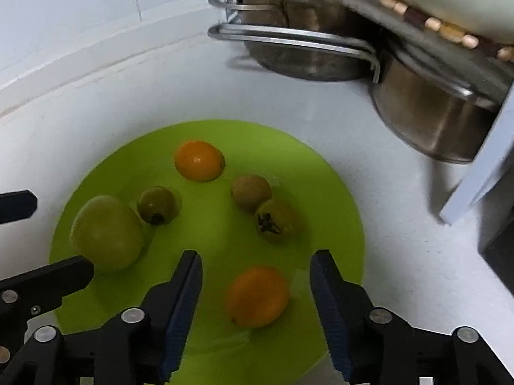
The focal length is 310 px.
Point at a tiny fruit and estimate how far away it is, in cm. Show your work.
Location: (156, 202)
Endpoints: (152, 186), (160, 224)
Apparent size = sqrt((160 - 152)**2 + (224 - 186)**2) = 39 px
Real size ~ 2.7 cm
Depth = focal length * real size / apparent size = 310 * 2.7 / 39 = 21.5 cm
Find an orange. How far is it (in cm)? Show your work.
Location: (197, 159)
Endpoints: (174, 161), (224, 161)
Apparent size = 224 - 174 = 50 px
Real size ~ 3.8 cm
Depth = focal length * real size / apparent size = 310 * 3.8 / 50 = 23.6 cm
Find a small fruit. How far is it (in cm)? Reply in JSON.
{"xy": [258, 296], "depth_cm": 15.3}
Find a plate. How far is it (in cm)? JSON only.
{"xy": [230, 366], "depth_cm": 14.4}
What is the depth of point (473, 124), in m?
0.207
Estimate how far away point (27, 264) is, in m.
0.196
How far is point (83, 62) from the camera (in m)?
0.365
